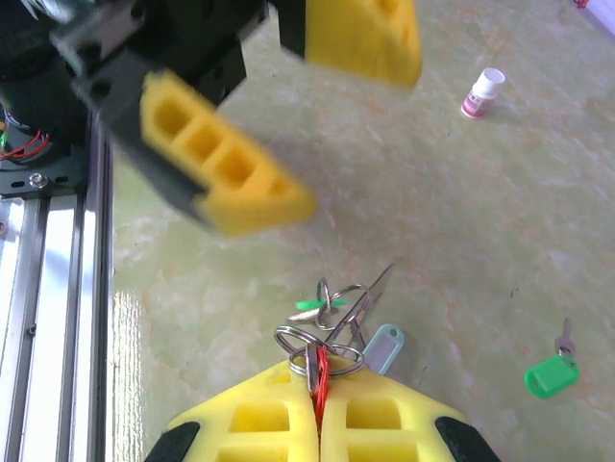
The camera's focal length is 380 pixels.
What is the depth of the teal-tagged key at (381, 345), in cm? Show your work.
True size: about 2.3 cm
Edge pixels: (371, 339), (396, 355)
Apparent size = sqrt((396 - 371)^2 + (355 - 339)^2) = 30 px
Distance from the camera = focal length * true size / apparent size = 380 * 2.3 / 30 = 29.1 cm
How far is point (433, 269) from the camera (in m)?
0.334
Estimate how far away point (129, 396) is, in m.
0.259
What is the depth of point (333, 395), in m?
0.072
